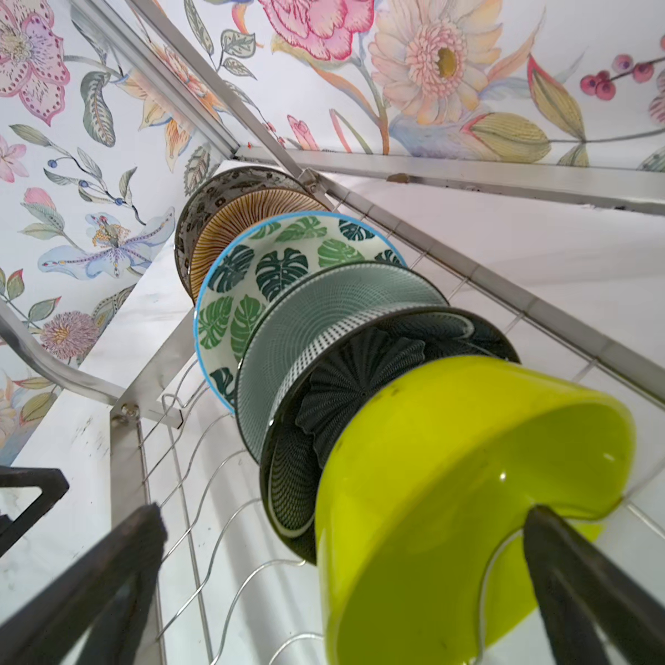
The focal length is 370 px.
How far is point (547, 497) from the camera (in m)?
0.137
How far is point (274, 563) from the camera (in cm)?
24.6
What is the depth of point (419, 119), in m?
0.346
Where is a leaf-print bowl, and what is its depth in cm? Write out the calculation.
Position in the image: (298, 243)
Endpoints: (198, 355), (356, 220)
Apparent size = √((356 − 198)² + (355 − 220)²) = 208 px
True size ≈ 10.5 cm
Depth = focal length × true size / apparent size = 370 × 10.5 / 208 = 18.7 cm
